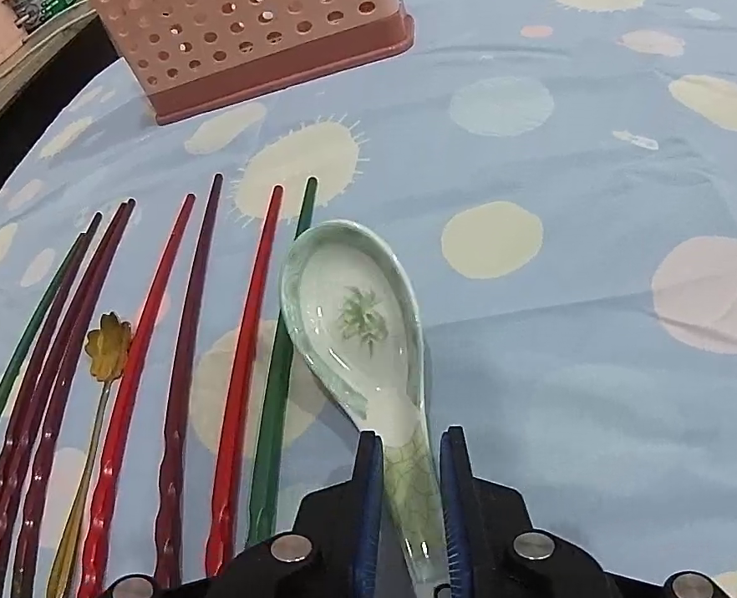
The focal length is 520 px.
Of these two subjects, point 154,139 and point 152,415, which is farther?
point 154,139

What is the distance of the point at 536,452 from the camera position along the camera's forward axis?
0.406ft

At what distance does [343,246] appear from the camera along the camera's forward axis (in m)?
0.157

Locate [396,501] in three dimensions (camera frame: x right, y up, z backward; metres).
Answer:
(0.006, -0.050, -0.121)

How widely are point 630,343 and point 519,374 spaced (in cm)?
3.4

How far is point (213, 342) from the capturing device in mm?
183

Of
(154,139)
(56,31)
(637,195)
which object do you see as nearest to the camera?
(637,195)

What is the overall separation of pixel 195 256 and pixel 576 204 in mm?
154

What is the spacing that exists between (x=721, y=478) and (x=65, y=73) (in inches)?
33.89

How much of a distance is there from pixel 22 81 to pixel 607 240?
0.615 meters

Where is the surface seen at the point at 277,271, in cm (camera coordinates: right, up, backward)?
(-3.5, 1.0, -19.5)

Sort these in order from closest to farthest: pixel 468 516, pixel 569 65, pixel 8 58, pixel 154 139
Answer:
pixel 468 516
pixel 569 65
pixel 154 139
pixel 8 58

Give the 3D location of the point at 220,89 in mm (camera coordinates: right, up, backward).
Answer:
(-98, 135, -307)

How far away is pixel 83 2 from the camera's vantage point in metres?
0.670

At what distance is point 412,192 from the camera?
199 mm

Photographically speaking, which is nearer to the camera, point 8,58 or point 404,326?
point 404,326

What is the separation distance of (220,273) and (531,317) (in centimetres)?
12.4

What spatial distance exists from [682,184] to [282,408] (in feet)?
0.525

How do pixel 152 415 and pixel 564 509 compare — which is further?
pixel 152 415

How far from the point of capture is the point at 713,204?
15.2 cm

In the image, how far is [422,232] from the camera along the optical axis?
7.24 inches

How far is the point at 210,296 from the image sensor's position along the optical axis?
19.9 cm

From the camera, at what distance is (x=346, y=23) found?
27.2 centimetres
